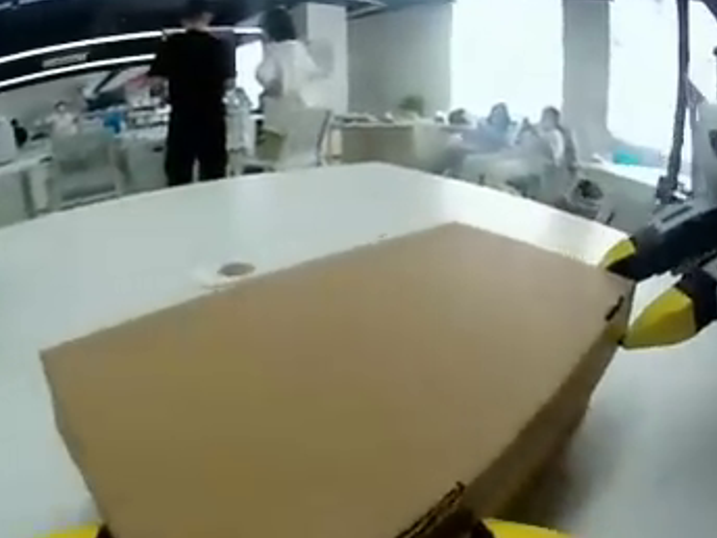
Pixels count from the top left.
**How much distance lies between the surface at (155,28) and the surface at (322,426), point to point?
A. 4.7m
B. 9.3m
C. 3.3m
D. 6.6m**
D

**Depth check: which is nearer the camera, the surface at (319,19) or the closed brown cardboard shoe box seen at (336,409)?
A. the surface at (319,19)
B. the closed brown cardboard shoe box seen at (336,409)**
B

**Out of the surface at (42,165) and the surface at (182,320), which is closer in?
A. the surface at (42,165)
B. the surface at (182,320)**
B

**Tell me the distance from the camera to the surface at (138,184).
A. 2.7m
B. 1.8m
C. 4.2m
D. 1.2m**
A

**Is the distance from the camera to the surface at (155,28) greater than the distance to the surface at (322,426)?
A. No
B. Yes**
B

**Say how far the closed brown cardboard shoe box seen at (336,409) is from the surface at (138,184).
A. 17.2m
B. 9.7m
C. 5.5m
D. 3.1m**
D

